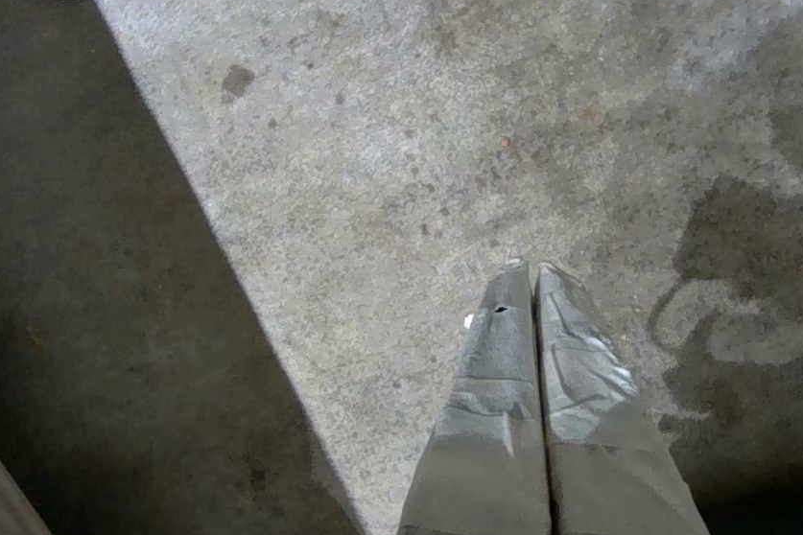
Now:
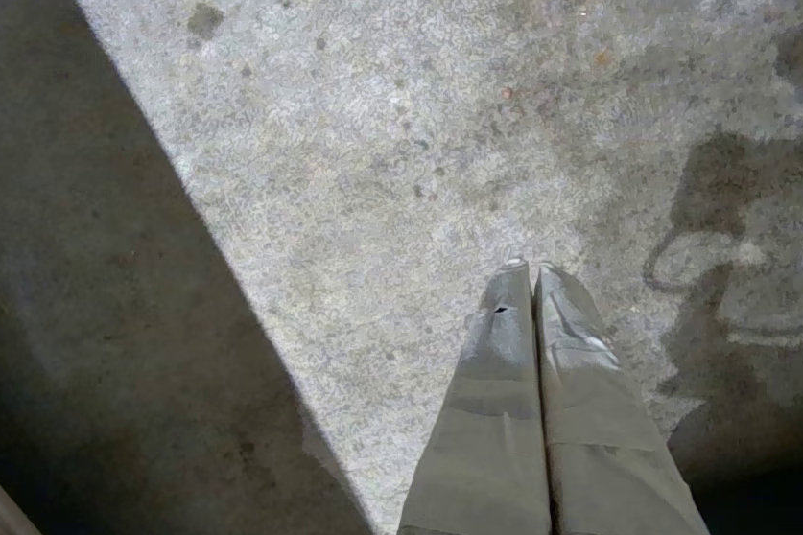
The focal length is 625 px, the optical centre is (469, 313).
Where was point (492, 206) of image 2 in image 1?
[492, 243]
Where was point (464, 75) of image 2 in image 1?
[467, 126]
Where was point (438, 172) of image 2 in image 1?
[443, 212]
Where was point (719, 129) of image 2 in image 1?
[695, 173]
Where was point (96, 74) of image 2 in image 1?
[138, 126]
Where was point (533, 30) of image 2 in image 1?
[528, 87]
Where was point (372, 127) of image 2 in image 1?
[384, 172]
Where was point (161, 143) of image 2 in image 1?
[192, 187]
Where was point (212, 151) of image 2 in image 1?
[238, 193]
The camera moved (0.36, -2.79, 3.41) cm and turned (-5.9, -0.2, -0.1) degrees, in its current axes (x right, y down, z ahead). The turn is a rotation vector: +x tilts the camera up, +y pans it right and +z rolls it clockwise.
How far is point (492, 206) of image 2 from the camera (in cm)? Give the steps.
Match in image 1: (492, 243)
Lens distortion: small
With the camera's turn undone = (492, 243) rotated by (5.9, 0.2, 0.1) degrees = (495, 177)
Disparity in y = 177 - 206 = -29 px
Pixels from centre = 177 - 313 = -136 px
Depth = (focal length × move down - pixels from centre × move ahead) / disparity = (625 × (-2.79) - (-136) × 3.41) / (-29) = (-1743.75 - (-463.76)) / (-29) = -1279.99 / (-29) = 44.1 cm
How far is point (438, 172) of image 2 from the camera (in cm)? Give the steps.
Match in image 1: (443, 212)
Lens distortion: small
With the camera's turn undone = (443, 212) rotated by (5.9, 0.2, 0.1) degrees = (445, 145)
Disparity in y = 145 - 172 = -27 px
Pixels from centre = 145 - 313 = -168 px
Depth = (focal length × move down - pixels from centre × move ahead) / disparity = (625 × (-2.79) - (-168) × 3.41) / (-27) = (-1743.75 - (-572.88)) / (-27) = -1170.87 / (-27) = 43.4 cm
